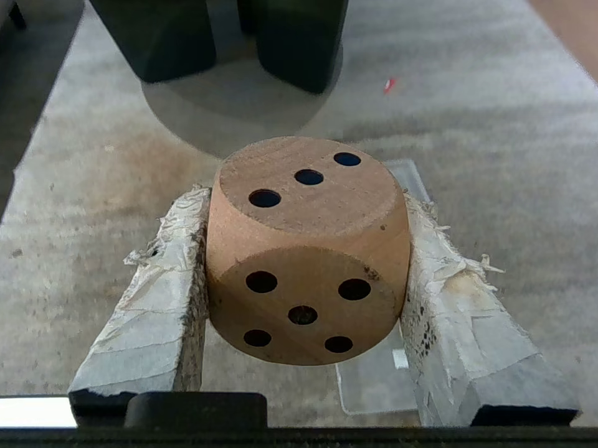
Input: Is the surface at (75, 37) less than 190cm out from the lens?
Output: yes
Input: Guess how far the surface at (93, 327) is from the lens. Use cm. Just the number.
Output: 75.2
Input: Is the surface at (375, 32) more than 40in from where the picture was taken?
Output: yes
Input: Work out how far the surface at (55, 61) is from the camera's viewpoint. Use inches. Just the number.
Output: 49.7
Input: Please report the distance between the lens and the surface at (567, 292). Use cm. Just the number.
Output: 78.4
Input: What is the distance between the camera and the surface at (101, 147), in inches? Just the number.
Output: 40.5
